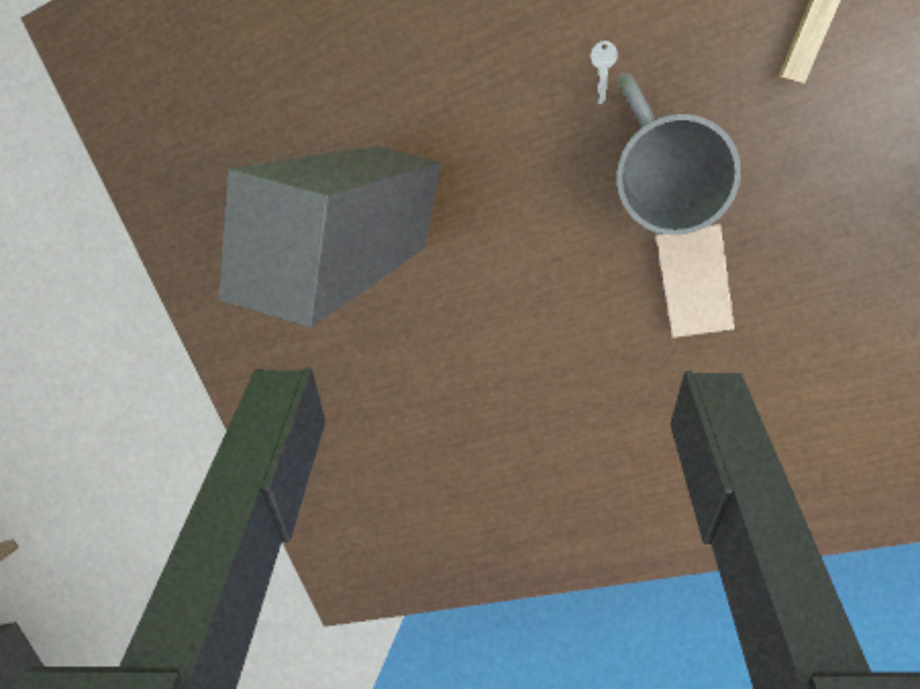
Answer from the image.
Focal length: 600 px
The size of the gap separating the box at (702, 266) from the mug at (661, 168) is 0.9 centimetres.
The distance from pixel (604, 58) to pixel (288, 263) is 27.2 centimetres.
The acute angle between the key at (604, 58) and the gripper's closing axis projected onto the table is 82 degrees.
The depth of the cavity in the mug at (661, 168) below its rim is 6.4 centimetres.
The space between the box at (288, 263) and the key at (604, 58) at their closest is 13.2 centimetres.
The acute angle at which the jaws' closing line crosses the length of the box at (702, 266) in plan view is 76 degrees.
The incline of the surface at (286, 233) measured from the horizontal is 0 degrees.
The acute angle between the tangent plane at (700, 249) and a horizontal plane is 0 degrees.
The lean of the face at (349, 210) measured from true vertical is 0 degrees.
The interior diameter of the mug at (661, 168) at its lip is 7.0 centimetres.
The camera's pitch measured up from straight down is 27 degrees.
